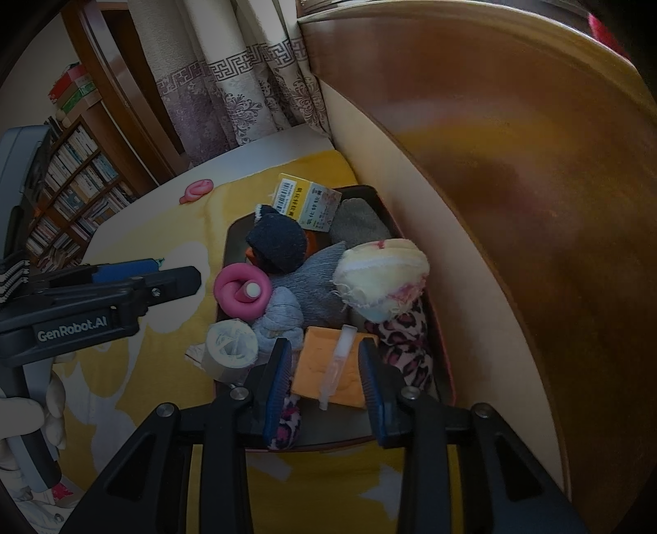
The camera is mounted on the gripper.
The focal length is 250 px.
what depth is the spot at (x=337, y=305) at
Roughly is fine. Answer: 19 centimetres.
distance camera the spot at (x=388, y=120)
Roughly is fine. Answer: 16 centimetres.
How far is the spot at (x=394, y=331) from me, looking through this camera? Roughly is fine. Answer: 17 centimetres.
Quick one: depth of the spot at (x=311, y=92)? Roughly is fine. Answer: 34 centimetres.
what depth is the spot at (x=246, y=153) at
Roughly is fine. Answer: 45 centimetres.
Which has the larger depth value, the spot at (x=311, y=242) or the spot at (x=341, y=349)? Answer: The spot at (x=311, y=242).
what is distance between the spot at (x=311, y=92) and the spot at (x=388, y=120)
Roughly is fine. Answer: 26 centimetres.
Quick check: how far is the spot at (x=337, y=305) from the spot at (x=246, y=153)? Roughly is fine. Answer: 41 centimetres.
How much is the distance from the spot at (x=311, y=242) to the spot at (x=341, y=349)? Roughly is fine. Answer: 11 centimetres.
